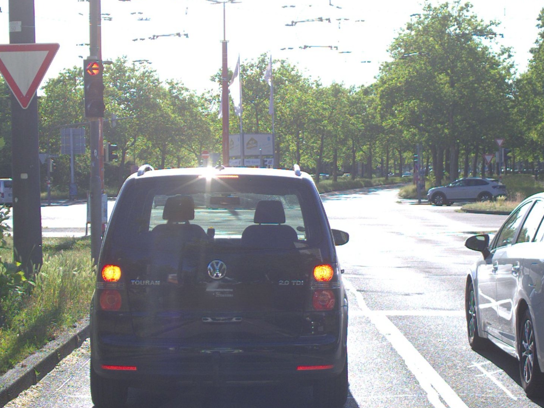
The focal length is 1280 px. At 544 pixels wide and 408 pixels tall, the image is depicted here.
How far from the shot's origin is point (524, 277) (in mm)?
9510

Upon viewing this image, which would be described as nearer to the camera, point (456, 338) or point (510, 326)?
point (510, 326)

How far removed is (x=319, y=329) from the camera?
316 inches

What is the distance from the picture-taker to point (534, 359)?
9.29m

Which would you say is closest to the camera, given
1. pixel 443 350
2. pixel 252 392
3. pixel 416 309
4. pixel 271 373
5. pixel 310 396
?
pixel 271 373

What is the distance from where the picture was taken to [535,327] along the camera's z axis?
9.44 m

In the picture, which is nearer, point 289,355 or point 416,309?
point 289,355

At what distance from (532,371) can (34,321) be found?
17.4 ft

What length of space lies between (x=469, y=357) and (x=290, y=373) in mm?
3807

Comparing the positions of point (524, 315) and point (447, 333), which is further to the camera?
point (447, 333)

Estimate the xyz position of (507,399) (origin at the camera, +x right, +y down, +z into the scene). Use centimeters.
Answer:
(168, 138, 915)

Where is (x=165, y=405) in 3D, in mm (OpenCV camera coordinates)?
(-716, 1347, 8598)

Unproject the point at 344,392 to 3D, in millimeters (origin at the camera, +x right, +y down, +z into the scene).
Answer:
(456, 1179, 8068)

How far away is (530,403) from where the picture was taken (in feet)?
29.4

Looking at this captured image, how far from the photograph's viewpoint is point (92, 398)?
8834 mm

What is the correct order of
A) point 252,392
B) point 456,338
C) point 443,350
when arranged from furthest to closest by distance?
1. point 456,338
2. point 443,350
3. point 252,392

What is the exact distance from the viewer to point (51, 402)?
907 centimetres

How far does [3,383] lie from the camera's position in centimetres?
896

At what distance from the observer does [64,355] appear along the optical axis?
10.5 metres

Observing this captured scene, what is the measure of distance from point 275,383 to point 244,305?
1.69 feet

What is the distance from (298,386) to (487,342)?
3.58m

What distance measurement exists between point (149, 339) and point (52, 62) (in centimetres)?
715

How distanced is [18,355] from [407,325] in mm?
5049
